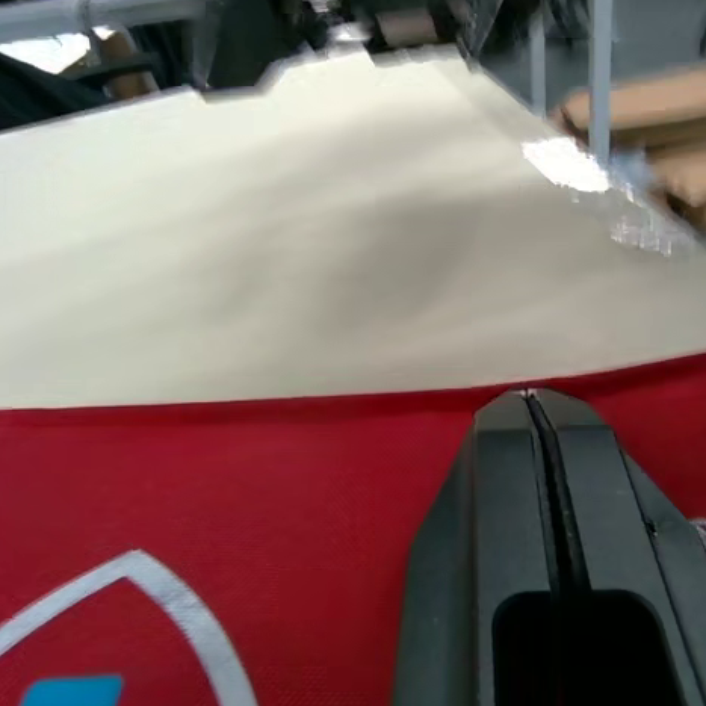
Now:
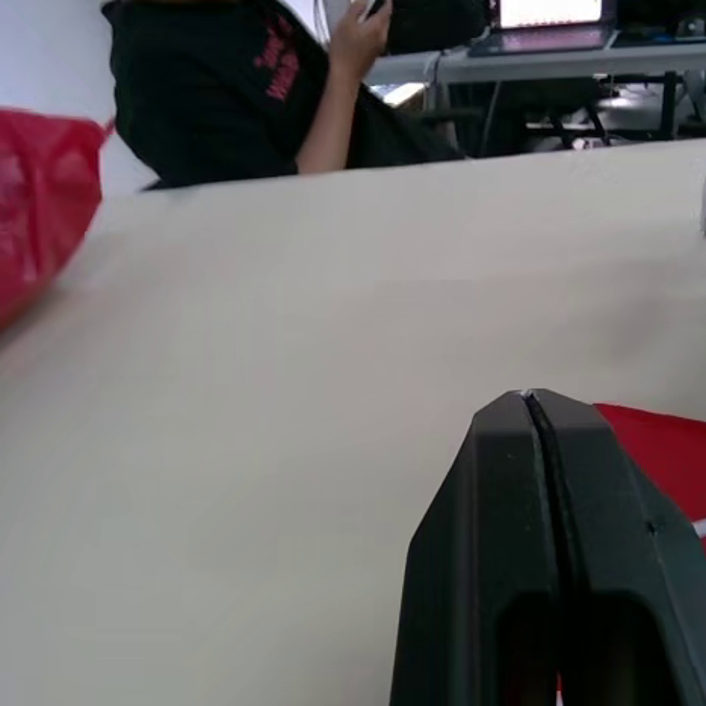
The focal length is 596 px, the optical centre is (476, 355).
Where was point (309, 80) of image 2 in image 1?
out of view
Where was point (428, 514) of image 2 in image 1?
on the gripper
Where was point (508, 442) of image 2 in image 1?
on the gripper
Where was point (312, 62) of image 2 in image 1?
out of view
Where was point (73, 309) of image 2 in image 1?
out of view
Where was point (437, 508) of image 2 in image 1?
on the gripper
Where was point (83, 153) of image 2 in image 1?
out of view
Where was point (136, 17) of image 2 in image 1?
out of view
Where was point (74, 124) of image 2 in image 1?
out of view
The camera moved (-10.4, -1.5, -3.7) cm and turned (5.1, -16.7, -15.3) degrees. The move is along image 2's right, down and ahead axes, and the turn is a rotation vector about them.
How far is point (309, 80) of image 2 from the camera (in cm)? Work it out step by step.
In image 1: out of view, so can't triangulate
Depth ≈ 88.2 cm
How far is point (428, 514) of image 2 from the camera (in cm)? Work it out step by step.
In image 1: it moves with the camera, so can't triangulate
Depth ≈ 7.0 cm
